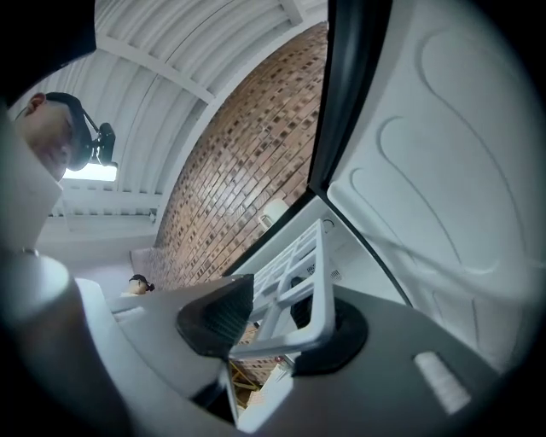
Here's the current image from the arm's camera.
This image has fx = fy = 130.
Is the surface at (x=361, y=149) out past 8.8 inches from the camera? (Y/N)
N
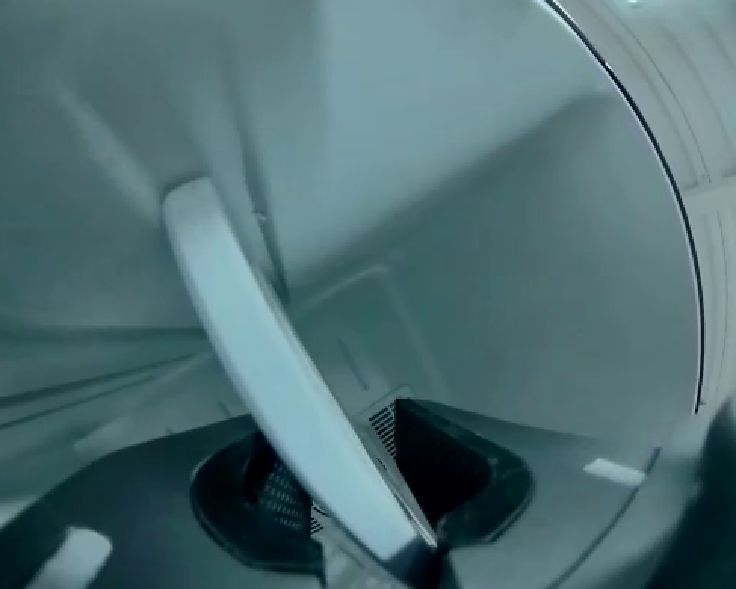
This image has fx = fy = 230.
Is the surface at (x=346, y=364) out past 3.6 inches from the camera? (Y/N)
Y
